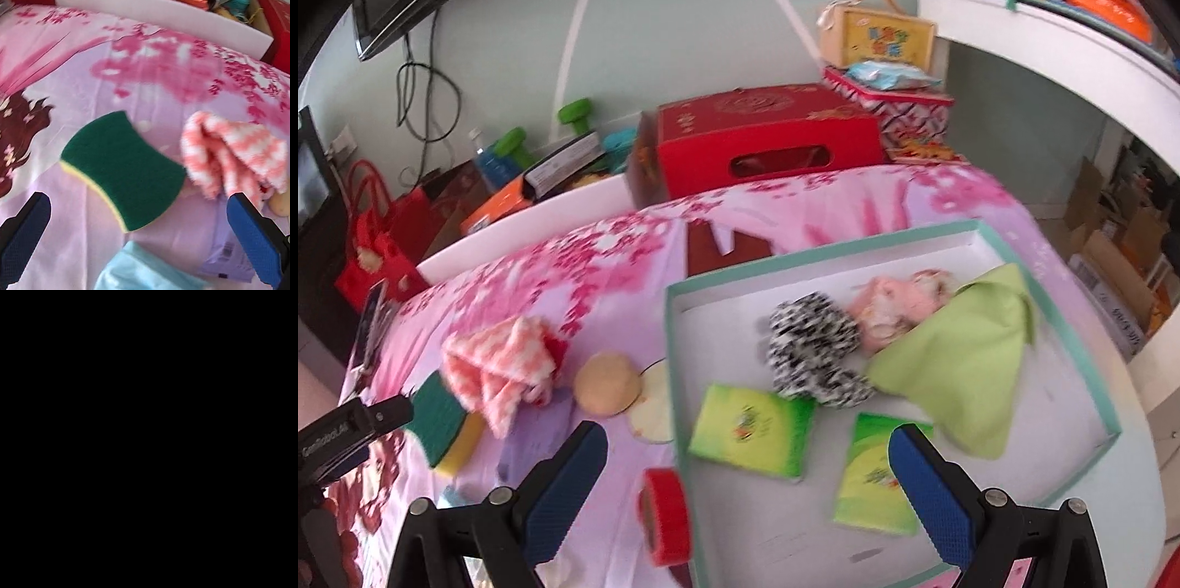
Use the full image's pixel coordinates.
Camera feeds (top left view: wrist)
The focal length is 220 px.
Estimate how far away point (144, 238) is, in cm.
17.7
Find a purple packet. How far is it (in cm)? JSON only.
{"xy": [224, 248], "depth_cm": 16.0}
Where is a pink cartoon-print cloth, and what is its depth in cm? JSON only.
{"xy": [74, 73], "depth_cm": 25.4}
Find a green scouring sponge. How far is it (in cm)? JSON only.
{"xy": [124, 170], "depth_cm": 17.5}
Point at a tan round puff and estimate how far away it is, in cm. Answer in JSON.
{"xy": [285, 202], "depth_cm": 19.3}
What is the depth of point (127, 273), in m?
0.147
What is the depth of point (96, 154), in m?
0.177
